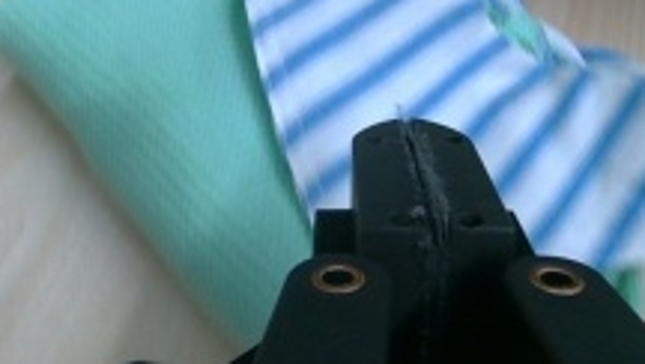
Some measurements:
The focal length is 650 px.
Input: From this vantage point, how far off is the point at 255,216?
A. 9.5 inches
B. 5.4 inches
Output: B
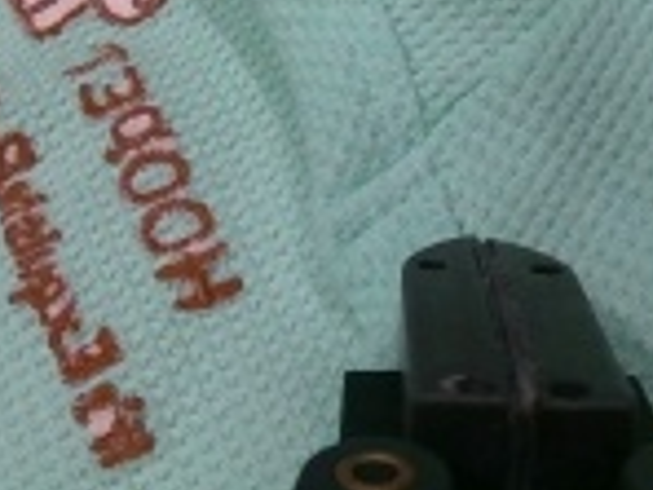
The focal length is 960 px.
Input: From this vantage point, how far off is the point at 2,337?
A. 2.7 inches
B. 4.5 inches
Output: B
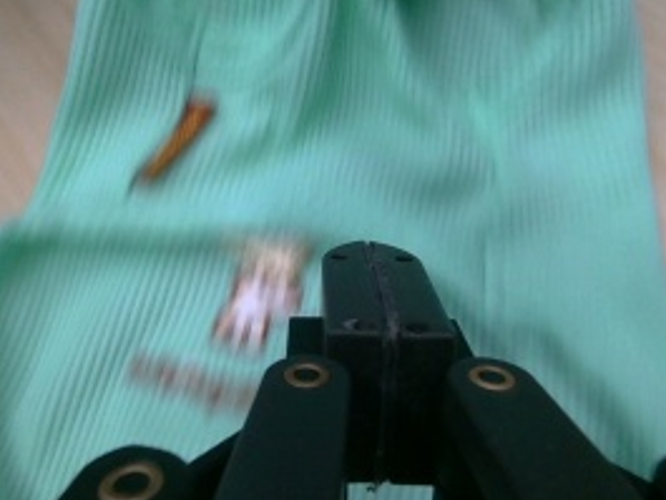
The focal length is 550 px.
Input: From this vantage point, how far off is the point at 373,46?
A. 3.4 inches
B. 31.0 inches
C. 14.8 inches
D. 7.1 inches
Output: D
